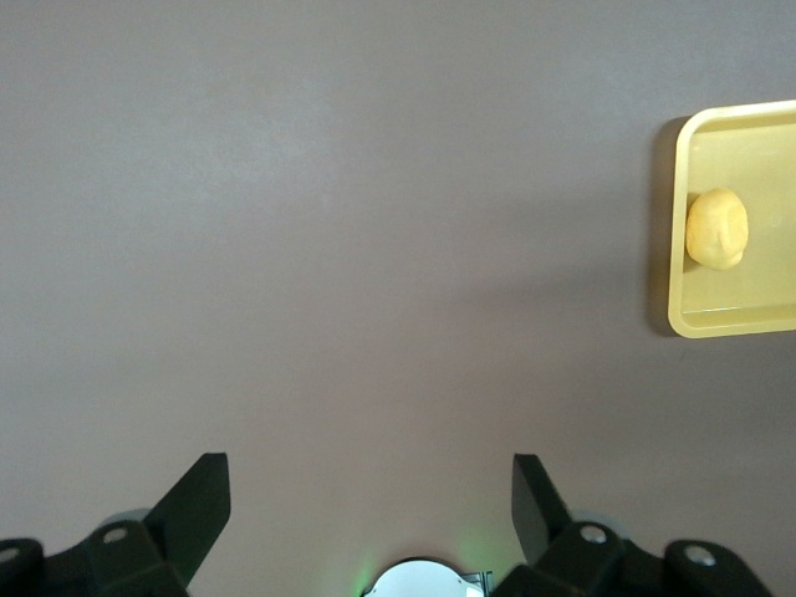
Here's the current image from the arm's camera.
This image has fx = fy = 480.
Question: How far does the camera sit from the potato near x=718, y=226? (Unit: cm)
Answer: About 52.3 cm from the camera.

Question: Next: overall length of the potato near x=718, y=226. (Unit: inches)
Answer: Approximately 3.5 in.

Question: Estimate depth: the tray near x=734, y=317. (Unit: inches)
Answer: That's 23.0 in.

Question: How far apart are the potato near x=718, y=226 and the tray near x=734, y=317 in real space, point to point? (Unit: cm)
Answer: ~13.2 cm

